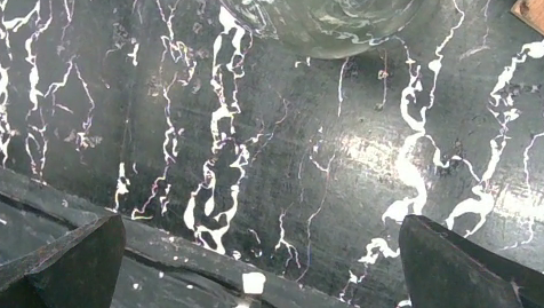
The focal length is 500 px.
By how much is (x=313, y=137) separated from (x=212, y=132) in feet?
0.251

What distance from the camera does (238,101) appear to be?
35.2 centimetres

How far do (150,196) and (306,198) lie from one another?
129mm

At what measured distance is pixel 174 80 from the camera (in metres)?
0.365

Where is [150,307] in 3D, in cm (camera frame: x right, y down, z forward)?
(-10.4, 13.1, 42.1)

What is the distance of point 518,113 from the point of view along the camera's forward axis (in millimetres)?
294

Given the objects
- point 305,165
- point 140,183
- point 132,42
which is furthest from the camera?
point 140,183

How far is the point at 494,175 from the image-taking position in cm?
30.6

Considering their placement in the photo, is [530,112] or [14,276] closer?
[14,276]

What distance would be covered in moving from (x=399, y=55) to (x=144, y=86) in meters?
0.187

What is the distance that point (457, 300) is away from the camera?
0.106 meters

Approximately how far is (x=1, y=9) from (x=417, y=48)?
0.330 meters

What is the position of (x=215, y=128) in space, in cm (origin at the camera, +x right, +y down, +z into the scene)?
(-4.1, -1.8, 36.2)

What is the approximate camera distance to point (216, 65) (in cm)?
35.1

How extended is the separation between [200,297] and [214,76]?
17.9 centimetres

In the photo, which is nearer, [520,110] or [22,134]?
[520,110]

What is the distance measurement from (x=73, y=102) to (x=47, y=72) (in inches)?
1.32

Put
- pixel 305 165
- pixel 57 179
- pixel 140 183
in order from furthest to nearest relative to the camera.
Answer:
pixel 57 179 > pixel 140 183 > pixel 305 165

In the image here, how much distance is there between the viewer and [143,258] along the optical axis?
412 mm

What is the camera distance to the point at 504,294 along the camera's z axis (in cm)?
8.6

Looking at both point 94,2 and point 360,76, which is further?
point 94,2

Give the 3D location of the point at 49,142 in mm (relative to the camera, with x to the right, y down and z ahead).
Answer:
(-188, -10, 416)

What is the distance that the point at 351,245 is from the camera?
0.347 meters
